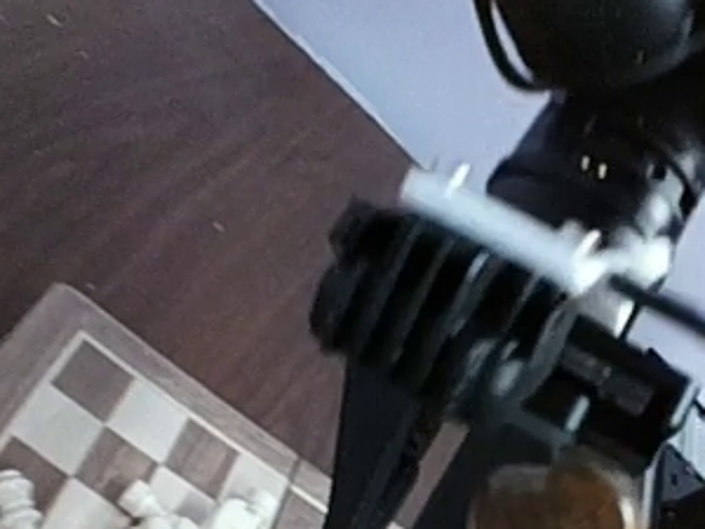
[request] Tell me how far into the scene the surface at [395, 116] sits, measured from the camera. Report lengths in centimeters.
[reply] 74.6 centimeters
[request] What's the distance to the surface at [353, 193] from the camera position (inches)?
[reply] 23.5 inches
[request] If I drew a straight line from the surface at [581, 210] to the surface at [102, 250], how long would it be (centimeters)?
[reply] 29.0 centimeters
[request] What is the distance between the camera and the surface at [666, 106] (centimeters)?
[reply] 21.0 centimeters
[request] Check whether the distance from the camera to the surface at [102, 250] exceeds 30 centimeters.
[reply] Yes
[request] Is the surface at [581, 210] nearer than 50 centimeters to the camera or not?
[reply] Yes
